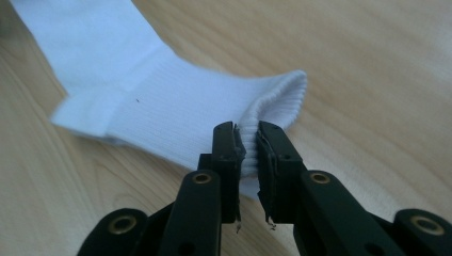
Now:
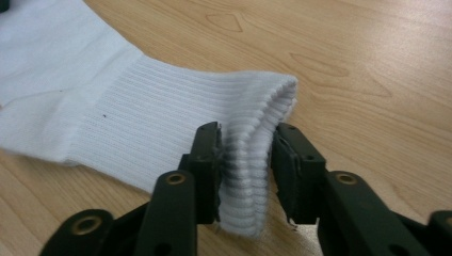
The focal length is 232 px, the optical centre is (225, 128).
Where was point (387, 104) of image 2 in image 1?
out of view
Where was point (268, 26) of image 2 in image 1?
out of view
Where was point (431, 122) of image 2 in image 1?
out of view
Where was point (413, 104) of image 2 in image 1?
out of view
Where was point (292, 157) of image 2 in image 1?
on the gripper
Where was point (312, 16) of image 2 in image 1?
out of view
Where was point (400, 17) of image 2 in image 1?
out of view
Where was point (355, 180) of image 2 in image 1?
on the gripper
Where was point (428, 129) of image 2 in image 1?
out of view
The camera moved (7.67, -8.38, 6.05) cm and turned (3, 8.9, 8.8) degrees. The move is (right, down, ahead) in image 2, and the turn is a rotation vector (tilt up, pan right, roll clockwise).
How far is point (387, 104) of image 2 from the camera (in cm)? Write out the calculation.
In image 1: out of view, so can't triangulate
Estimated depth ≈ 12.7 cm
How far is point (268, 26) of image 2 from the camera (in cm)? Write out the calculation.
In image 1: out of view, so can't triangulate
Estimated depth ≈ 15.9 cm
